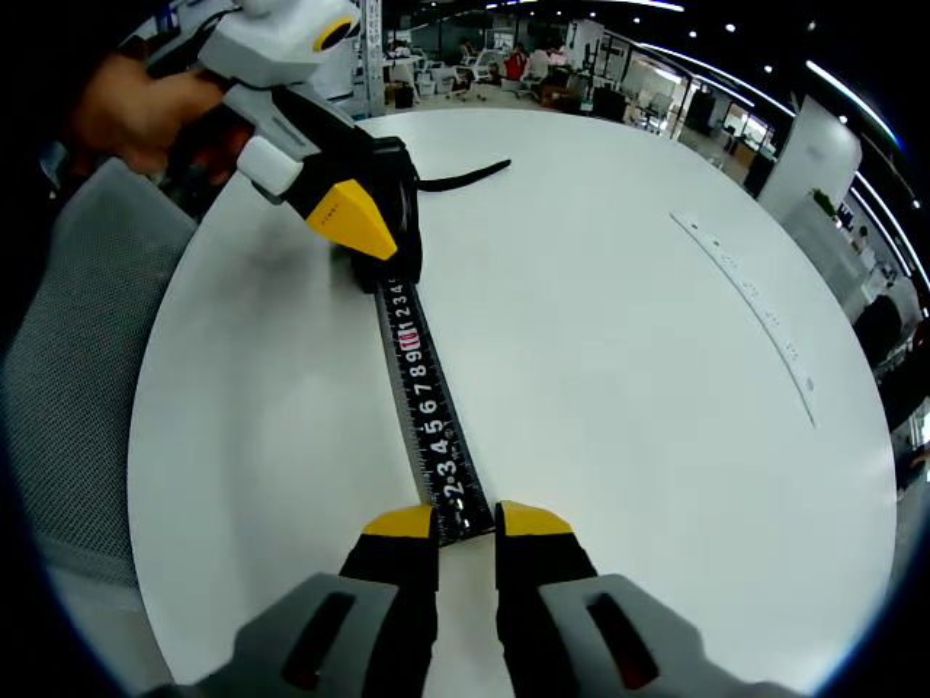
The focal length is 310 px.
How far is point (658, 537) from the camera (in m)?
0.12
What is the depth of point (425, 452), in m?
0.12
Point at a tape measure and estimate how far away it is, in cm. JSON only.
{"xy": [438, 450], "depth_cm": 12.1}
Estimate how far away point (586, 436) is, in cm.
14.6
